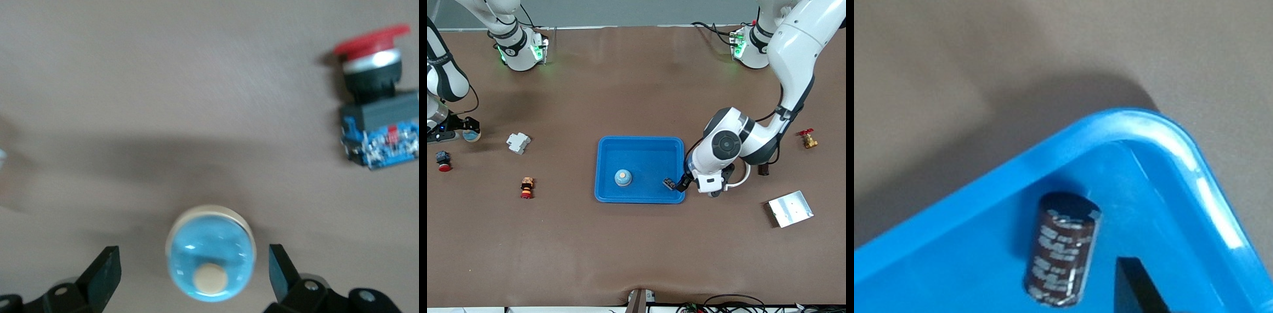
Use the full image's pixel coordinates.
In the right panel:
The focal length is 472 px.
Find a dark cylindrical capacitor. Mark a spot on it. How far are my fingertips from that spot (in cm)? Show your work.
Where the fingertips would meet: pixel (976, 282), depth ≈ 16.4 cm
Dark cylindrical capacitor: pixel (1064, 250), depth ≈ 21.1 cm
Ahead = object depth − fingertip depth = 21.1 − 16.4 = 4.7 cm
Right of the fingertips ≈ 3.7 cm
Down from the fingertips ≈ 0.3 cm
Distance = √(ahead² + right² + down²) = √(4.7² + 3.7² + 0.3²) = 6.0 cm
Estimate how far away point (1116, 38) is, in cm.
21.3
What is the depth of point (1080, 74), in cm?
21.8
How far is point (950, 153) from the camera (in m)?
0.229
